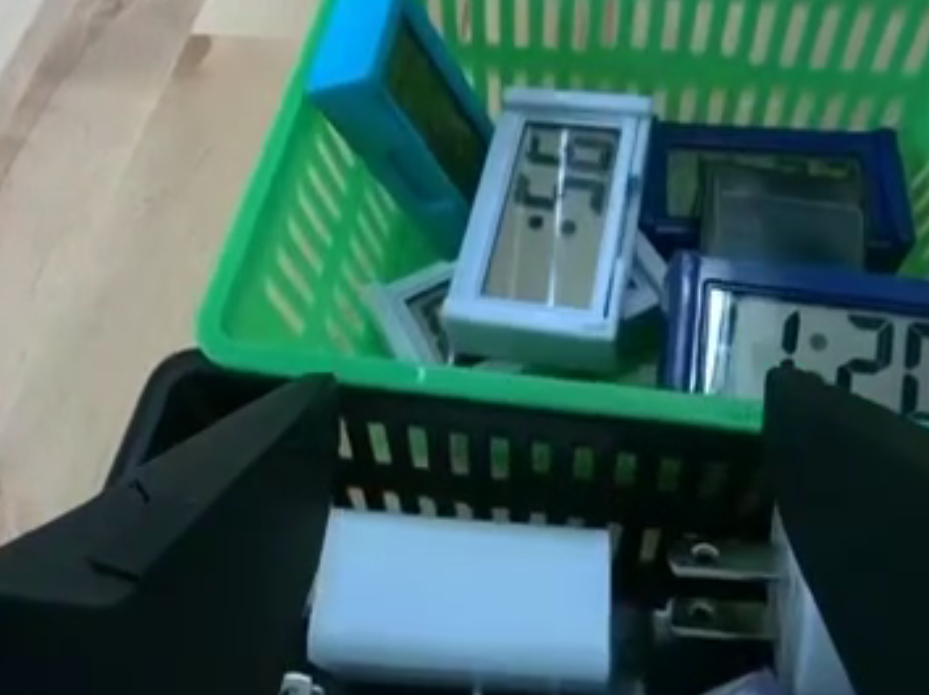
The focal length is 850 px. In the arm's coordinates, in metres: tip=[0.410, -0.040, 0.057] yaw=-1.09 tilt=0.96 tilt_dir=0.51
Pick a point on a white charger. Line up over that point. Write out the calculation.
White charger: pixel (457, 594)
Where the gripper would land: (548, 521)
Error right in the picture ≈ -0.015 m
Error up in the picture ≈ -0.016 m
Picture right, in the arm's axes = (cos(yaw), sin(yaw)) = (cos(-1.09), sin(-1.09)) = (0.462, -0.887)
Picture up, in the arm's axes = (-sin(yaw), cos(yaw)) = (0.887, 0.462)
Move = error right * picture right + error up * picture up = -0.015 * (0.462, -0.887) + (-0.016) * (0.887, 0.462) = (-0.021, 0.006) m
New position = tip + move = (0.410, -0.040) + (-0.021, 0.006) = (0.389, -0.034) m
Distance to move = sqrt((-0.021)^2 + 0.006^2) = 0.022 m
Lined up before moving (within 0.02 m)? 0.022 >= 0.02, so no
